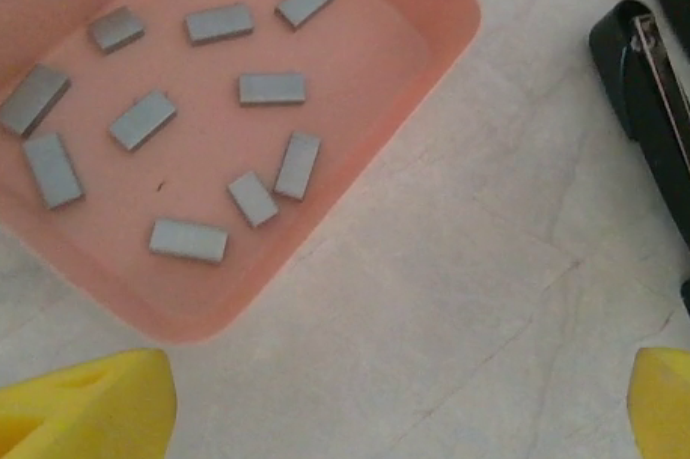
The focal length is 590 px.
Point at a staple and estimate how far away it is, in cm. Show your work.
Position in the image: (45, 86)
Endpoints: (7, 129), (57, 71)
Apparent size = √((57 - 7)² + (129 - 71)²) = 77 px
Actual size ≈ 2.8 cm
Distance = focal length · actual size / apparent size = 590 · 2.8 / 77 = 21.5 cm
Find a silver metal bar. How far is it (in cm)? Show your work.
Position in the image: (155, 110)
Endpoints: (119, 140), (167, 100)
Apparent size = √((167 - 119)² + (140 - 100)²) = 62 px
Actual size ≈ 2.4 cm
Distance = focal length · actual size / apparent size = 590 · 2.4 / 62 = 22.8 cm
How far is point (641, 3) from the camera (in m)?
0.298
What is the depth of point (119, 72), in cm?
23.6
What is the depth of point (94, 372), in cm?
8.1
